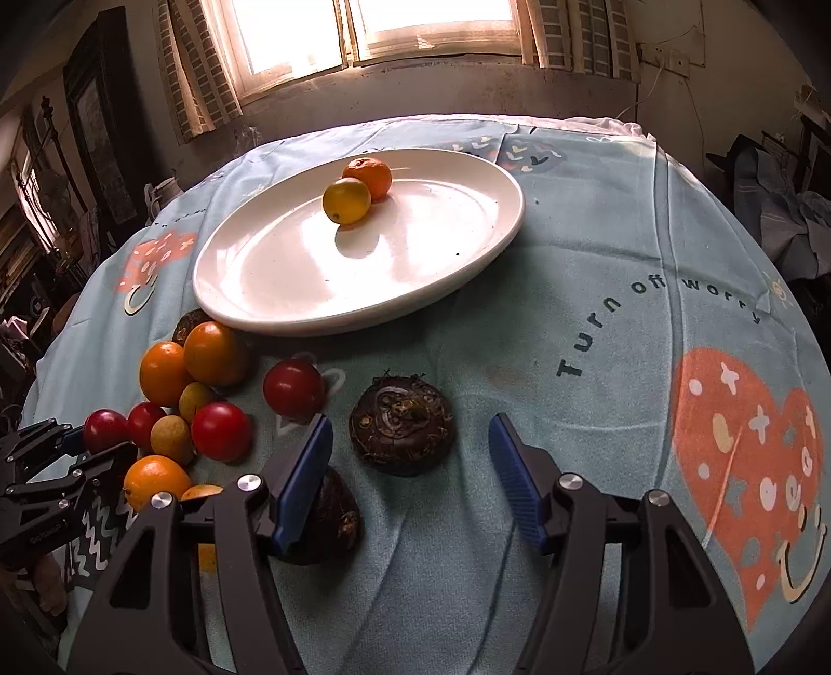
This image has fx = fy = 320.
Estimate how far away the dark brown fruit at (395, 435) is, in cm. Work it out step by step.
Actual size ≈ 4.0 cm
Edges: (373, 467), (432, 385)
Apparent size = sqrt((432 - 373)^2 + (467 - 385)^2) = 101 px
Depth = focal length * actual size / apparent size = 320 * 4.0 / 101 = 12.7 cm
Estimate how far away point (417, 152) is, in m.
0.282
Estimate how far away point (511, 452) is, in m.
0.091
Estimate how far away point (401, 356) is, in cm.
15.7
